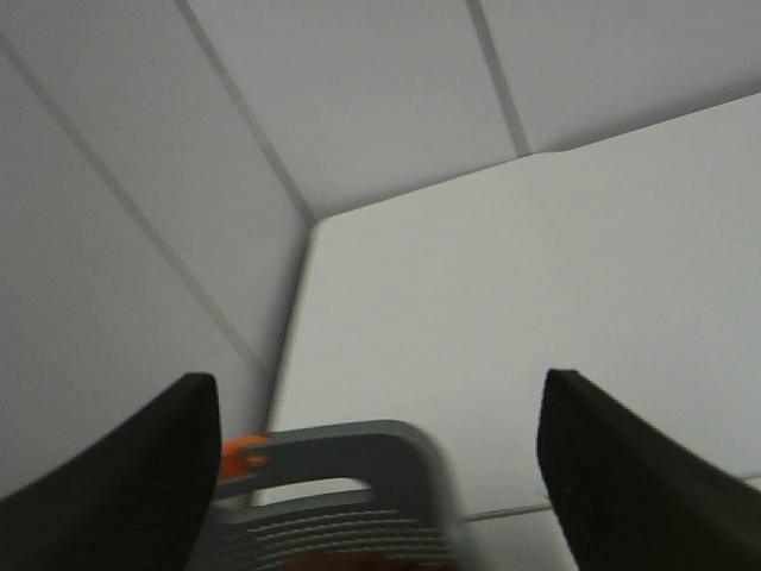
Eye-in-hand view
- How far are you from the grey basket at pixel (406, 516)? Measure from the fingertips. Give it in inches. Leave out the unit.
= 12.0
